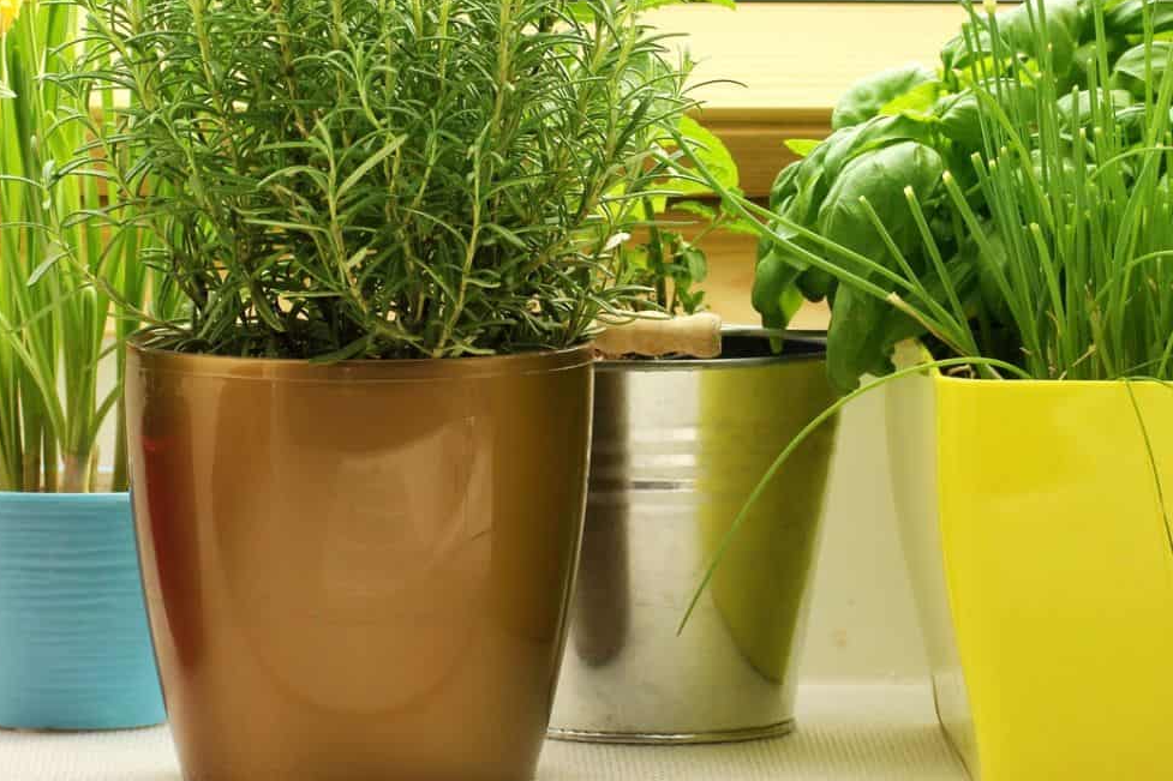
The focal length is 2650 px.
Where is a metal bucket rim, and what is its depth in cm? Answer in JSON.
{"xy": [724, 361], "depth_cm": 94.6}
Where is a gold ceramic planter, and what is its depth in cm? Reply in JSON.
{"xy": [357, 565], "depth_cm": 82.6}
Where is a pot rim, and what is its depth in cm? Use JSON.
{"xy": [360, 368], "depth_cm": 82.6}
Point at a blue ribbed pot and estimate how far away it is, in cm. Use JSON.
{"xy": [43, 611], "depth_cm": 97.2}
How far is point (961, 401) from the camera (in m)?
0.82
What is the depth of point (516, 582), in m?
0.84
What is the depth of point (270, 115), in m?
0.85
